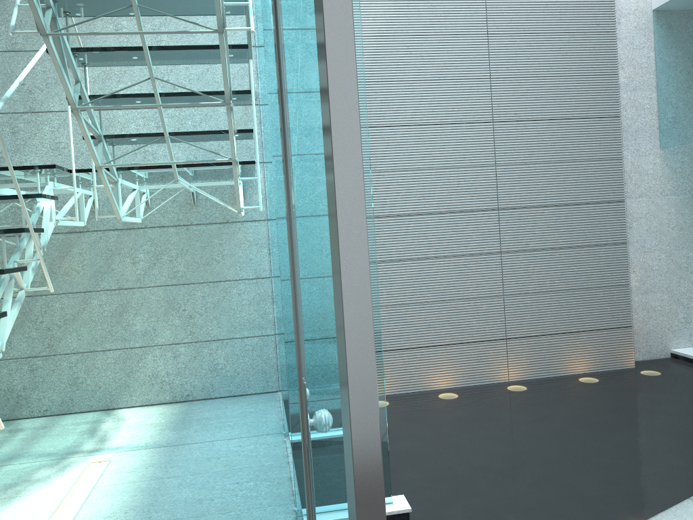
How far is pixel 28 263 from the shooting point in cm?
274

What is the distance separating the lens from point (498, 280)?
169 inches

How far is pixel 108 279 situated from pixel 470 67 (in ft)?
9.51

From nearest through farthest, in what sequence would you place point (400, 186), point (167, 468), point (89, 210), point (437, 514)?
point (437, 514)
point (167, 468)
point (89, 210)
point (400, 186)

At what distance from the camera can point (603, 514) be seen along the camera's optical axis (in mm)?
2344

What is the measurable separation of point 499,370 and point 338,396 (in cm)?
384

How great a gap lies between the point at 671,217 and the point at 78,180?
429 cm

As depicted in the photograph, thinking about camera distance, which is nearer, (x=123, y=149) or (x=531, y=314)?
(x=123, y=149)

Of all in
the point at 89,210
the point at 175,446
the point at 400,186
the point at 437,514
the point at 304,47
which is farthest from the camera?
the point at 400,186

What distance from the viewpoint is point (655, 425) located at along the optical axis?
326cm

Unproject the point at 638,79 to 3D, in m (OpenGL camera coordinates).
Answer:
(2.26, 1.23, -4.64)

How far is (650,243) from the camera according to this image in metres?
4.67

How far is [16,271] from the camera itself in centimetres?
237

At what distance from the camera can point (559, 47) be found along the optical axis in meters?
4.33

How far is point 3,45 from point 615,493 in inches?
171

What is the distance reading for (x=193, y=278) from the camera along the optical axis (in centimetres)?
413

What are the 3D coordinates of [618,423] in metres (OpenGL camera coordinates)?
(1.51, -1.02, -3.33)

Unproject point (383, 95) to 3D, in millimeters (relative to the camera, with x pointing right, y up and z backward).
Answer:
(255, 997, -4151)

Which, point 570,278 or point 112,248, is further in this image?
point 570,278

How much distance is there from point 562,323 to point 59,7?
3693 mm

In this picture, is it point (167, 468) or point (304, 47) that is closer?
point (304, 47)

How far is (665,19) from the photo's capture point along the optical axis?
14.8 ft

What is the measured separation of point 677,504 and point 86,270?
3.57 metres
